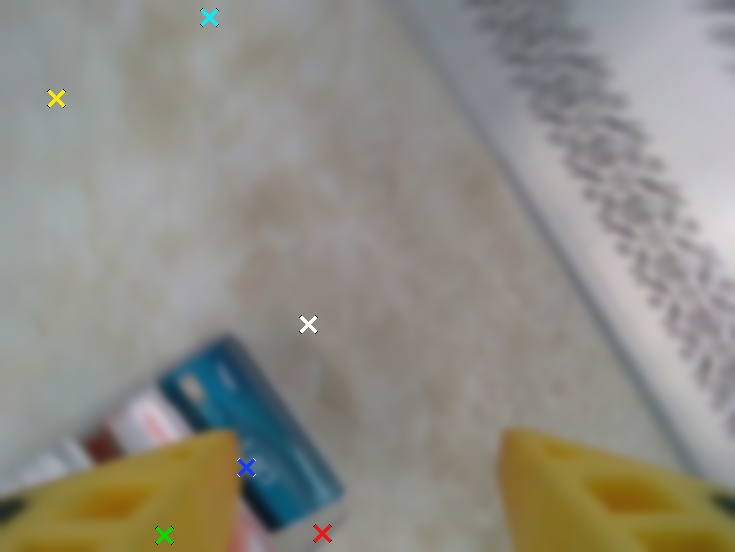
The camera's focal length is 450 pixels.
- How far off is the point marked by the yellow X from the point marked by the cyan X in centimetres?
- 11.8 centimetres
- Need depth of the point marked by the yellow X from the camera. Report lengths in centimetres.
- 24.6 centimetres
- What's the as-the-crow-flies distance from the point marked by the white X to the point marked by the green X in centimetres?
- 22.5 centimetres
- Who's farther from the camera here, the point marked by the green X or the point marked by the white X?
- The point marked by the white X
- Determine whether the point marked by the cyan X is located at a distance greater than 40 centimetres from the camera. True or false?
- False
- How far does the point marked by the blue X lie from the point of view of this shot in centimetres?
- 19.7 centimetres
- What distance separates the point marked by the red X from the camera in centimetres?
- 20.9 centimetres
